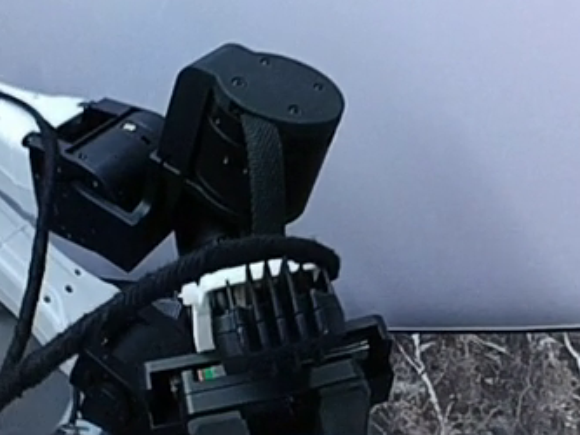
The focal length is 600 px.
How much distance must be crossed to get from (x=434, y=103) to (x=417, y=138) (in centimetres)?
3.7

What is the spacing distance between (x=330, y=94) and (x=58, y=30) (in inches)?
14.43

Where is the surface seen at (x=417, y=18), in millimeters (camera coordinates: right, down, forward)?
(107, -165, 471)

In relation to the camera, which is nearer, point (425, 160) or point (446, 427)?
point (446, 427)

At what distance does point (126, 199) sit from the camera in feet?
0.937

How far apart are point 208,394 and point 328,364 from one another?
46 millimetres

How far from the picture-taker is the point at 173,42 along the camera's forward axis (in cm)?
50.5

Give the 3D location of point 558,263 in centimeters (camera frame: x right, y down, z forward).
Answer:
(28.2, 5.3, 58.7)

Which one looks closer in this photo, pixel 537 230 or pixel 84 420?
pixel 84 420

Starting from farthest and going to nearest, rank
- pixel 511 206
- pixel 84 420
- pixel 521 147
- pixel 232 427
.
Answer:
1. pixel 511 206
2. pixel 521 147
3. pixel 84 420
4. pixel 232 427

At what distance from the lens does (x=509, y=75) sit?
1.601 ft

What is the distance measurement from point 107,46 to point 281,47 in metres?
0.162

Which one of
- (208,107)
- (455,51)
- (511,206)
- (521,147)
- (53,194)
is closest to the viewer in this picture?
(208,107)

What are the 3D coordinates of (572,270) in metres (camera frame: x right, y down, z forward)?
(0.302, 0.062, 0.591)

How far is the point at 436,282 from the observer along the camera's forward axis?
2.012 feet

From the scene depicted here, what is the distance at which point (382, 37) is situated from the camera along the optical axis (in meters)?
0.483

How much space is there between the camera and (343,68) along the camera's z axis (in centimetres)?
50.2

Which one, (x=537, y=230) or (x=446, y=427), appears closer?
(x=446, y=427)

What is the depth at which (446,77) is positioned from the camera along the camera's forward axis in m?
0.496

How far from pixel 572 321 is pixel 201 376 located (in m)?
0.547

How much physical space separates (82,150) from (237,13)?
25.0 centimetres

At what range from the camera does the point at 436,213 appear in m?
0.569

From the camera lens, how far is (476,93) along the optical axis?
50.0 cm
